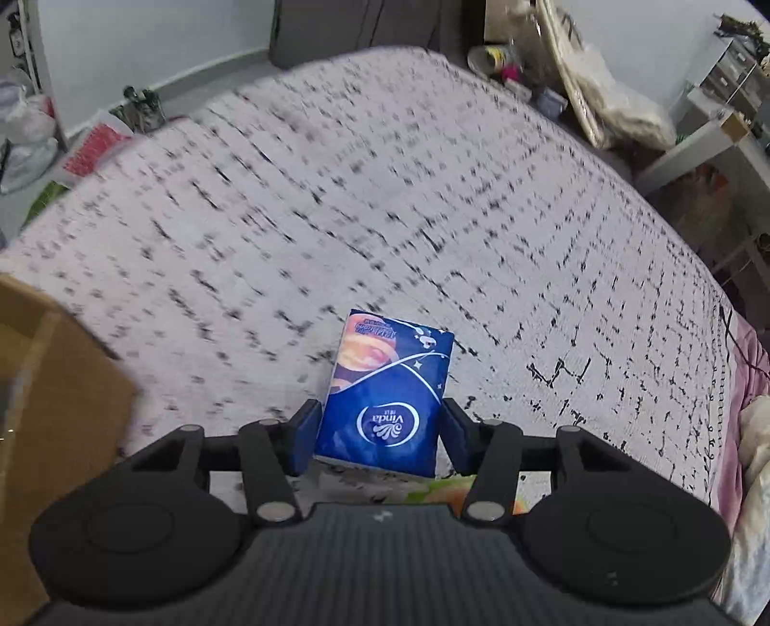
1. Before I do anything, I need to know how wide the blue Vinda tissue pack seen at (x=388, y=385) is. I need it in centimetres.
Probably around 4.4 centimetres.
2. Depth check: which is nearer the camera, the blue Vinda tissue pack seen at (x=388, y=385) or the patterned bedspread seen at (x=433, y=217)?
I'd say the blue Vinda tissue pack.
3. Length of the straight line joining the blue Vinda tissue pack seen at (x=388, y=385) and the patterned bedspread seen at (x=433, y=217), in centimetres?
Looks like 16.8 centimetres.
